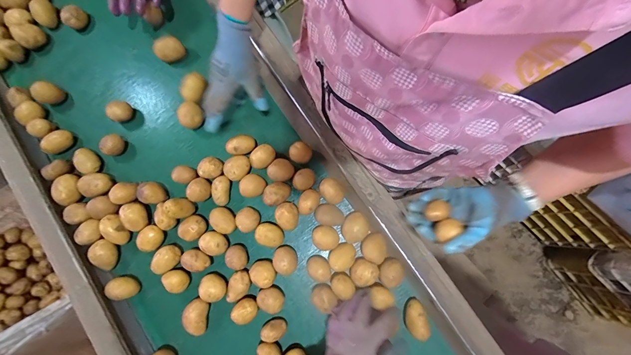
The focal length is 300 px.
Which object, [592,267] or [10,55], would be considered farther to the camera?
[592,267]

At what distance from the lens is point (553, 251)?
1570 millimetres

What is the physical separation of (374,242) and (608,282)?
1.34m

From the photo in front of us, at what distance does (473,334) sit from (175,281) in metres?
0.55

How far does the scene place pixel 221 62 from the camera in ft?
1.72

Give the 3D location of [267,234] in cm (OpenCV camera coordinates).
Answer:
(-9.0, 10.6, 55.7)

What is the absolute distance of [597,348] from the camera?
1519 mm

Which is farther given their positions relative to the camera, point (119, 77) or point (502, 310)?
point (502, 310)

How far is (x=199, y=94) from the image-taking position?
60.3cm

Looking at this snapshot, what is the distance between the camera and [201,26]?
2.145ft

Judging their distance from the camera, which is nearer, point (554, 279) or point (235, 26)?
point (235, 26)

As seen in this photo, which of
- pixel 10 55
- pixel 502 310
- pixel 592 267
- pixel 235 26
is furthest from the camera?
pixel 502 310

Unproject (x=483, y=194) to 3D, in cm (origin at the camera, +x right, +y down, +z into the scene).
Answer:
(27.5, 2.8, 48.6)

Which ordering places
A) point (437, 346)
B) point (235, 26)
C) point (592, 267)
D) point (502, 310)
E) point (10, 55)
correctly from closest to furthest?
point (235, 26)
point (437, 346)
point (10, 55)
point (592, 267)
point (502, 310)

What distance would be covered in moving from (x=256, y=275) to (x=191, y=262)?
5.07 inches

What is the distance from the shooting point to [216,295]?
21.69 inches

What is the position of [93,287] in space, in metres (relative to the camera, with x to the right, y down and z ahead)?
(-0.404, 0.200, 0.542)

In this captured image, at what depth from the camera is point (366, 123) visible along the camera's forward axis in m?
0.36

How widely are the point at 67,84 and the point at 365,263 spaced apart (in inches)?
29.32

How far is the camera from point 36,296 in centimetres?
89.6

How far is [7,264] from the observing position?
2.850 ft

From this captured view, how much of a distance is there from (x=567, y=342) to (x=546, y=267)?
380 millimetres

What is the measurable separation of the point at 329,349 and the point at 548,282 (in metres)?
1.70
